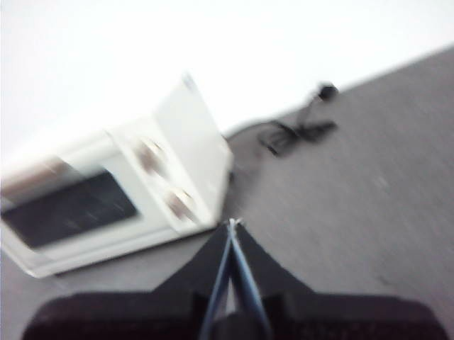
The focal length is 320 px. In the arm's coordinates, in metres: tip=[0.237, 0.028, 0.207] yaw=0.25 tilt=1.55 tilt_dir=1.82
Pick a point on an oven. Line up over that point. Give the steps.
Oven: at (121, 199)
Spot straight below the gripper: below the image
Offset right in the image ~ -0.188 m
Offset up in the image ~ 0.277 m
Image right, in the arm's axes = (cos(yaw), sin(yaw)) = (cos(0.25), sin(0.25)) = (0.969, 0.247)
Image up, in the arm's axes = (-sin(yaw), cos(yaw)) = (-0.247, 0.969)
Move = offset right * image right + offset up * image up = -0.188 * (0.969, 0.247) + 0.277 * (-0.247, 0.969) = (-0.251, 0.222) m
New position = tip + move = (0.237, 0.028) + (-0.251, 0.222) = (-0.014, 0.250) m
Distance to move = sqrt((-0.251)**2 + 0.222**2) = 0.335 m
Lined up already (within 0.02 m)? 0.335 >= 0.02, so no
